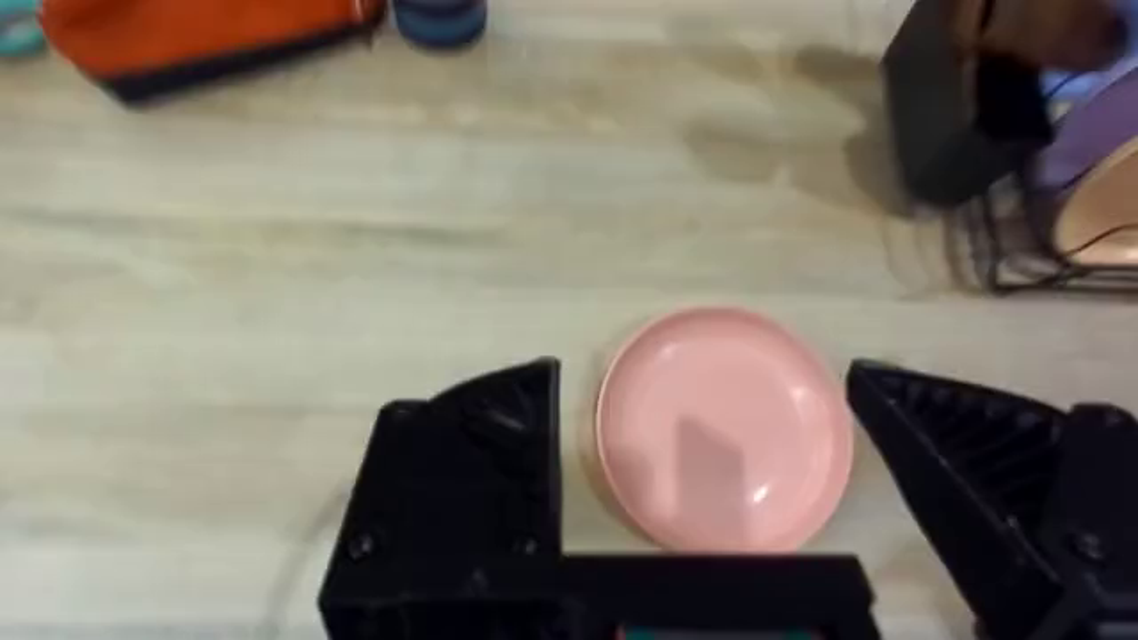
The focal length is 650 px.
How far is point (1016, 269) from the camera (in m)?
0.519
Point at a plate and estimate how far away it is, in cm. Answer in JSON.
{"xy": [721, 427], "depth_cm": 46.4}
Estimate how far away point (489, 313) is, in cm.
47.5
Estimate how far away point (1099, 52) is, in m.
0.315
